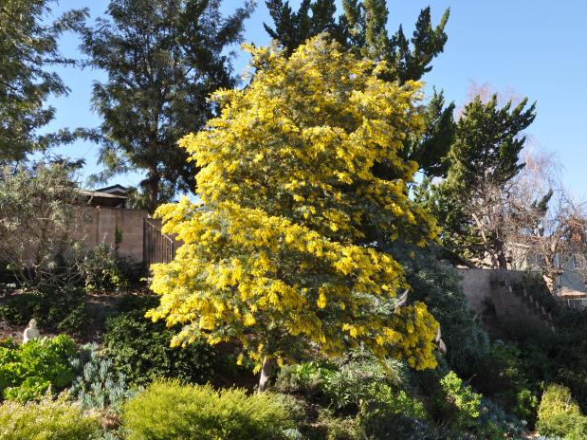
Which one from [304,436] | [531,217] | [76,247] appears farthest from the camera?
[531,217]

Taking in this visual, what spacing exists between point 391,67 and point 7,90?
38.7 ft

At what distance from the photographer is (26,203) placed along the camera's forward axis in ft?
35.4

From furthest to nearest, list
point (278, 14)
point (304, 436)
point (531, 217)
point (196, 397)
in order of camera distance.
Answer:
point (531, 217)
point (278, 14)
point (304, 436)
point (196, 397)

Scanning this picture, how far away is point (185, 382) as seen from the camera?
27.1ft

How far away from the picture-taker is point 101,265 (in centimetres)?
1211

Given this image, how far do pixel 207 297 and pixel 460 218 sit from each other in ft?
58.8

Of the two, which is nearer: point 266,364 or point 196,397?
point 196,397

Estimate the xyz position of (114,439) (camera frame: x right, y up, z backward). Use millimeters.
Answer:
(-2198, -2692, -6296)

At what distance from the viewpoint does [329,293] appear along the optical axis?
713 cm

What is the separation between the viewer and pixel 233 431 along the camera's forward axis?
19.9 ft

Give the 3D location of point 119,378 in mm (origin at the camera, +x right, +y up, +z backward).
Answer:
(-2793, -2557, -8263)

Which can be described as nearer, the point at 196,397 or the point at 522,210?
the point at 196,397

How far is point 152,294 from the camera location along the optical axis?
491 inches

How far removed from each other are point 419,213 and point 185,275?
367cm

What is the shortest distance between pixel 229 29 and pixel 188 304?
13038 mm

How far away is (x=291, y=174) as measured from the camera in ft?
25.3

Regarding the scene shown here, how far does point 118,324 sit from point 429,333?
5.83 metres

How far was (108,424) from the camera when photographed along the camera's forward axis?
701 centimetres

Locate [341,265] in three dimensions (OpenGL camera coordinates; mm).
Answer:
(619, -576, -6556)

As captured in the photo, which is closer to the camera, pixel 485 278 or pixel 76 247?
pixel 76 247

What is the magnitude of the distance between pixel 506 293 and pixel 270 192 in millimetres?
12764

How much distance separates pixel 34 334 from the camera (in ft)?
30.3
